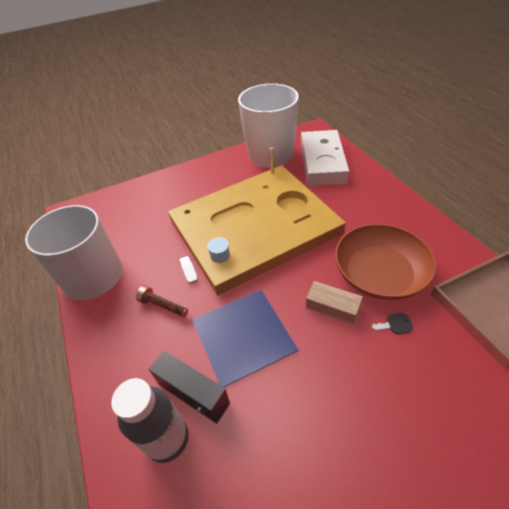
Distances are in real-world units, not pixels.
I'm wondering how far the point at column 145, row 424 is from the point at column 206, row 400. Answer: approximately 71 mm
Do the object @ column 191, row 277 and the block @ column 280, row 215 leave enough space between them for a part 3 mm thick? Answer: yes
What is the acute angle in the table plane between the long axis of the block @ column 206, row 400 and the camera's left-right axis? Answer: approximately 32°
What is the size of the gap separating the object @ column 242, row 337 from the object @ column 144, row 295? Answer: approximately 8 mm
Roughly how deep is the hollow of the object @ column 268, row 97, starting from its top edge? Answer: approximately 105 mm
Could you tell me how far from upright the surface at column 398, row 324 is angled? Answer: approximately 90°
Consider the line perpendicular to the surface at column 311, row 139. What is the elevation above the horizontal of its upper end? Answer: approximately 90°
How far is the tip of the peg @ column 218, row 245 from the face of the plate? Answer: approximately 21 mm
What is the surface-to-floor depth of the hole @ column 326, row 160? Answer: approximately 4 mm
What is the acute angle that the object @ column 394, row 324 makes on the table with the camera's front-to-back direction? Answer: approximately 88°
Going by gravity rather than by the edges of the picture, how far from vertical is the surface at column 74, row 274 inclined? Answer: approximately 0°
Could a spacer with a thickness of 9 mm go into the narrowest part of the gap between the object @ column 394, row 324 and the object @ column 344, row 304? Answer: yes
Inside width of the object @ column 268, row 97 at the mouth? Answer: approximately 94 mm
